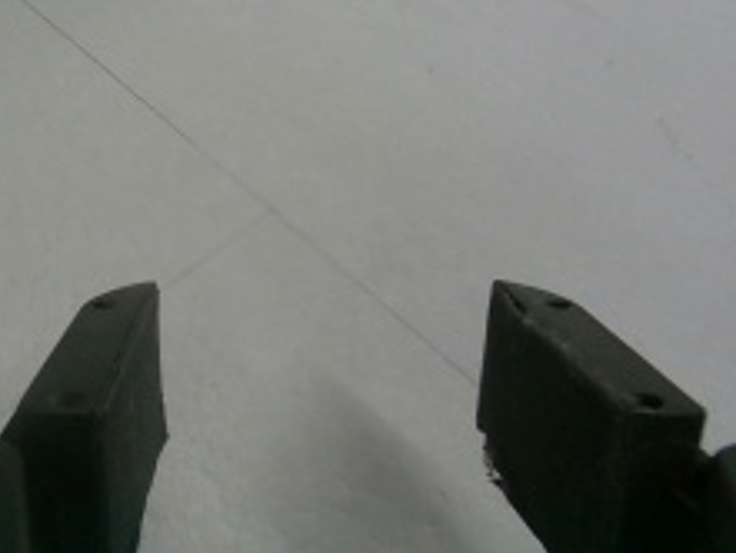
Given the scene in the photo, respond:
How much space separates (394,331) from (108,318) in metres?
0.07

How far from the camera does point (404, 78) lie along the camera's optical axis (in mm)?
189

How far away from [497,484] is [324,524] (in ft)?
0.11

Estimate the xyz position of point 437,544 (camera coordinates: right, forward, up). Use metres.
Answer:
(0.012, 0.126, -0.046)

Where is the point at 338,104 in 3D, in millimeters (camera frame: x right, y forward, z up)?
(-8, 181, 42)

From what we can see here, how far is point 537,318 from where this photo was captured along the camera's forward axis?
0.09 metres

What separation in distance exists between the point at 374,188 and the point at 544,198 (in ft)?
0.13

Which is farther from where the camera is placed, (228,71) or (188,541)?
(228,71)

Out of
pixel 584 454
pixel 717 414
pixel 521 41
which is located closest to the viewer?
pixel 584 454

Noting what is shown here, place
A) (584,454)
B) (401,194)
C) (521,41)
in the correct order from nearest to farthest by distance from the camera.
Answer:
(584,454)
(401,194)
(521,41)

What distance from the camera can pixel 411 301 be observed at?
0.500 feet

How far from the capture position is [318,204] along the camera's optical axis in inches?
6.43

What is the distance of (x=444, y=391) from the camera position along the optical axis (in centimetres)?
14.2

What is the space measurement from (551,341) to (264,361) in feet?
0.23

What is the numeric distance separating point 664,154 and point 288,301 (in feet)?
0.32

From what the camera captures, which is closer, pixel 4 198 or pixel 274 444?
pixel 274 444

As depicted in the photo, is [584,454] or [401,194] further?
[401,194]

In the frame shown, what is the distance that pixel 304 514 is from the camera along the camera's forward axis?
12.6 cm

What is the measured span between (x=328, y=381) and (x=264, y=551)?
0.03 metres

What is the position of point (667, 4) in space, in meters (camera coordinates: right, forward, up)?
(0.081, 0.215, 0.075)

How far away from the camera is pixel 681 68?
0.20 meters

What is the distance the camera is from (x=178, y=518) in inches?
4.80

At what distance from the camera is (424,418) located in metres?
0.14
